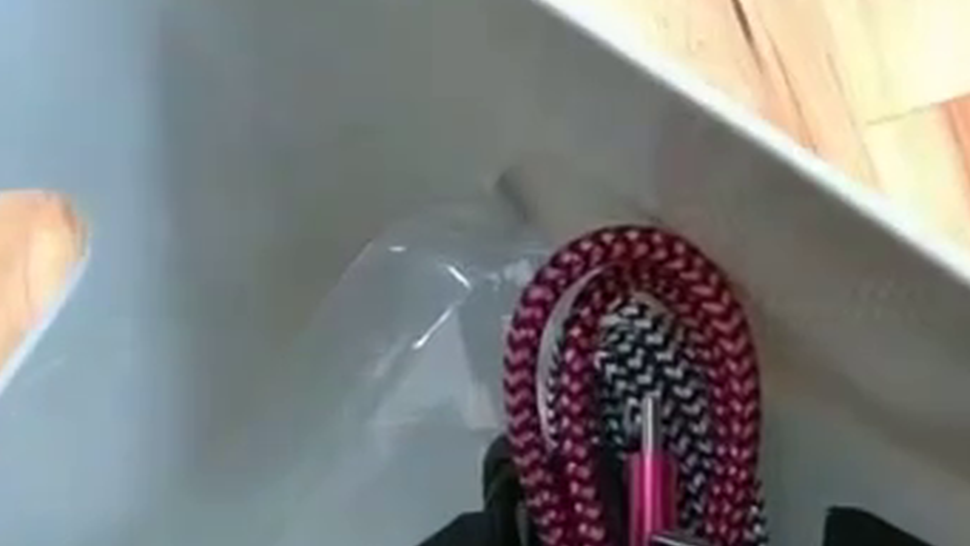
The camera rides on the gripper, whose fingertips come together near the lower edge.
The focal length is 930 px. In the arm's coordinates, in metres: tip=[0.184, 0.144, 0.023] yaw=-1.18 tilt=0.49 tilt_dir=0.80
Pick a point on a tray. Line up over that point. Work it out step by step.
Tray: at (226, 300)
Where the gripper would land: (670, 544)
Offset right in the picture ≈ -0.085 m
Offset up in the picture ≈ 0.038 m
Picture right, in the arm's axes = (cos(yaw), sin(yaw)) = (cos(-1.18), sin(-1.18)) = (0.381, -0.925)
Picture up, in the arm's axes = (-sin(yaw), cos(yaw)) = (0.925, 0.381)
Move = offset right × picture right + offset up × picture up = -0.085 × (0.381, -0.925) + 0.038 × (0.925, 0.381) = (0.003, 0.093) m
New position = tip + move = (0.184, 0.144) + (0.003, 0.093) = (0.187, 0.237) m
Distance to move = √(0.003² + 0.093²) = 0.093 m
Lined up before the move (within 0.02 m)? 0.093 ≥ 0.02, so no
